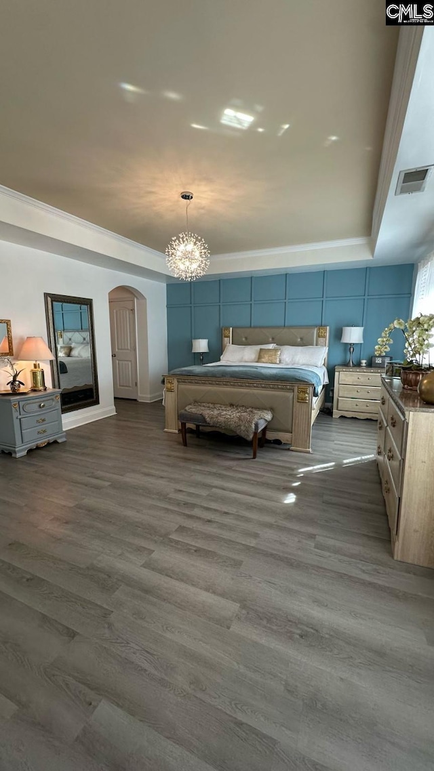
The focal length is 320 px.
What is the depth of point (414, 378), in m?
2.32
